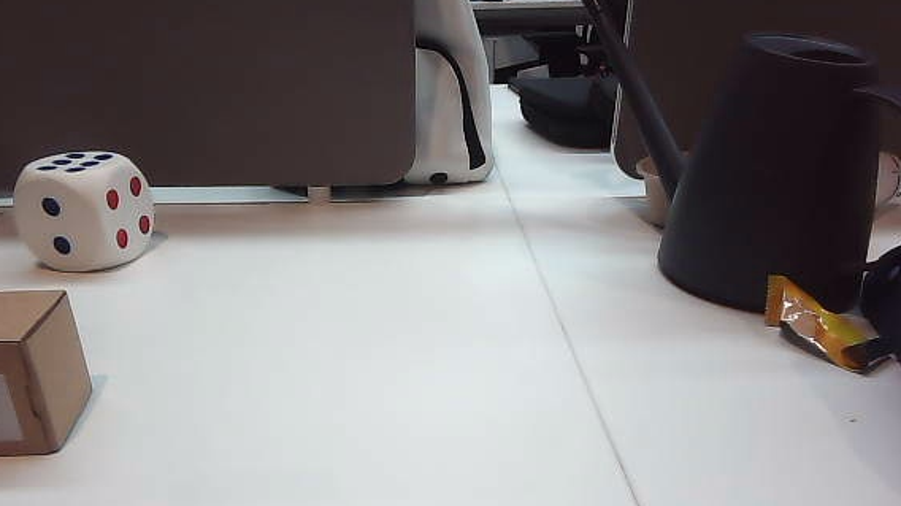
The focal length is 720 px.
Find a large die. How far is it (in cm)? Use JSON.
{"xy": [81, 202], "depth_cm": 56.7}
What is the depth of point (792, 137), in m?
0.47
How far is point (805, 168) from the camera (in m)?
0.48
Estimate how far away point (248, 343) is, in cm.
48.6
